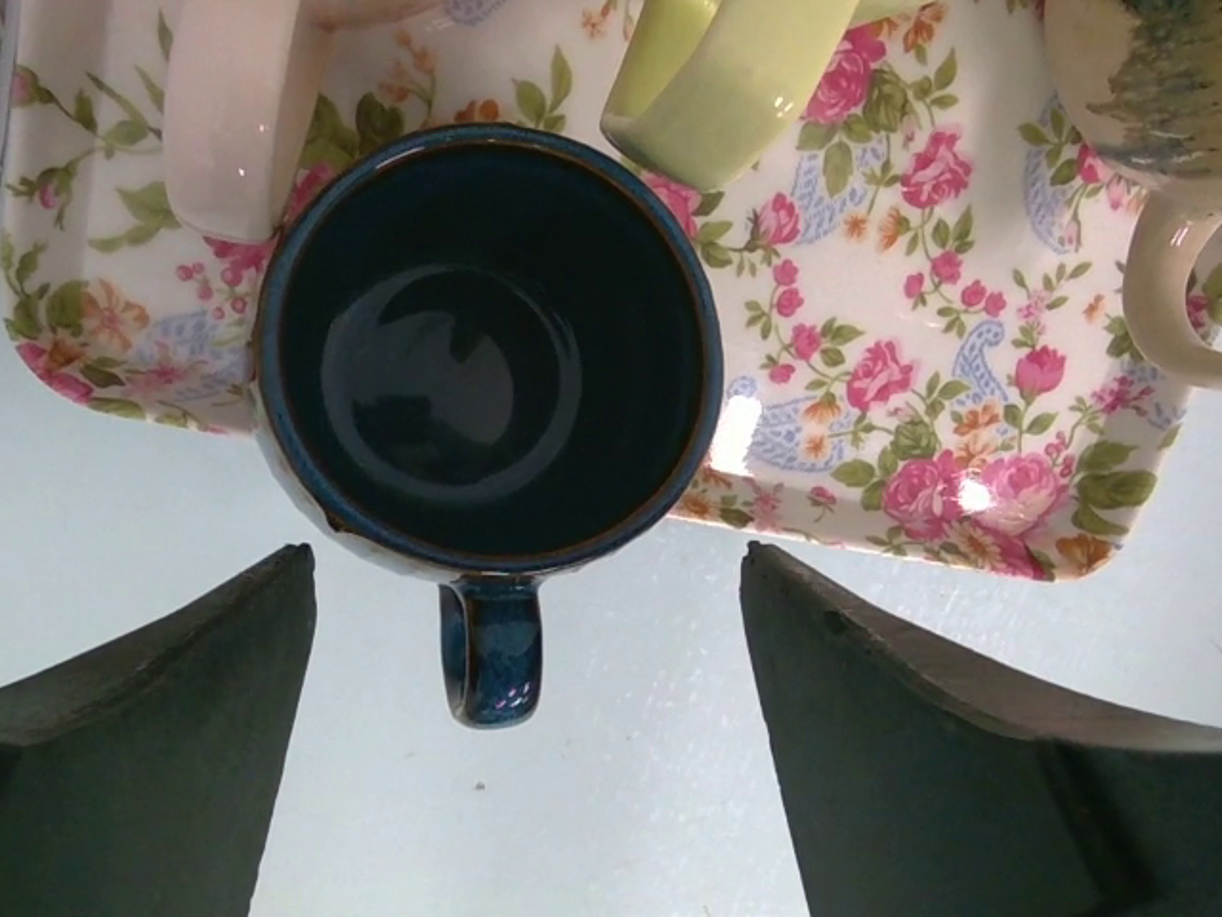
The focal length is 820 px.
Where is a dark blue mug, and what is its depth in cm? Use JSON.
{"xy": [487, 342], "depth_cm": 16.8}
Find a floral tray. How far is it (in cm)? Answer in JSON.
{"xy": [949, 428], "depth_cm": 23.0}
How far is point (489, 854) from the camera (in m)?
0.247
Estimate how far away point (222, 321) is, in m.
0.189
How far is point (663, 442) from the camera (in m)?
0.143
